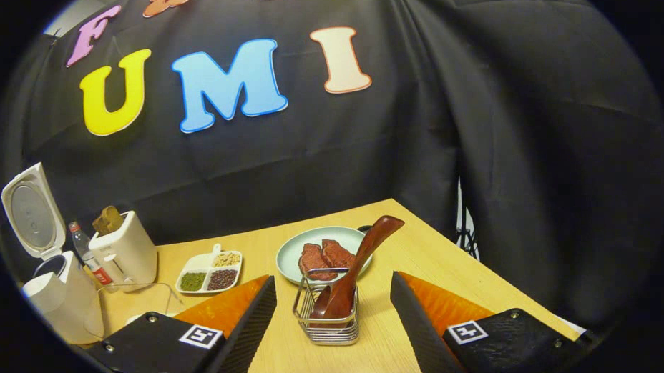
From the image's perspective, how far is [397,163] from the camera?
30.52 inches

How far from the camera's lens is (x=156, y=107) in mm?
534

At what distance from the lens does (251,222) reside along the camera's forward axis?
0.719 m

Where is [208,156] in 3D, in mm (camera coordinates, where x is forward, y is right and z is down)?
(634, -381, -103)

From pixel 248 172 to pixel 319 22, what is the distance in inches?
25.63

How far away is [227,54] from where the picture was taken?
567 millimetres

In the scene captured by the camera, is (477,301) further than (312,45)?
No

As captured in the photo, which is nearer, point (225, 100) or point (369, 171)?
point (225, 100)

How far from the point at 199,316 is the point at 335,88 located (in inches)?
29.48

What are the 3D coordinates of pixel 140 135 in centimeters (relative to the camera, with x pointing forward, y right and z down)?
(53.5, -61.8, -18.4)

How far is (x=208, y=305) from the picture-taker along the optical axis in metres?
0.092

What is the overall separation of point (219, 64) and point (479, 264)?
90.3cm

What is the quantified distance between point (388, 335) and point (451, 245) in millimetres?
260

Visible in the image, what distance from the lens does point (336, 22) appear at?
63.3 centimetres

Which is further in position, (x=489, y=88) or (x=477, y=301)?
(x=489, y=88)

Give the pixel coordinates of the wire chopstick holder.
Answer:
(326,318)

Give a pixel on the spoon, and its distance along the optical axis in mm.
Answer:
(349, 271), 265 mm

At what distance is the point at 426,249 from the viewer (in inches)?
16.90

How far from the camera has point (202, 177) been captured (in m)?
0.643
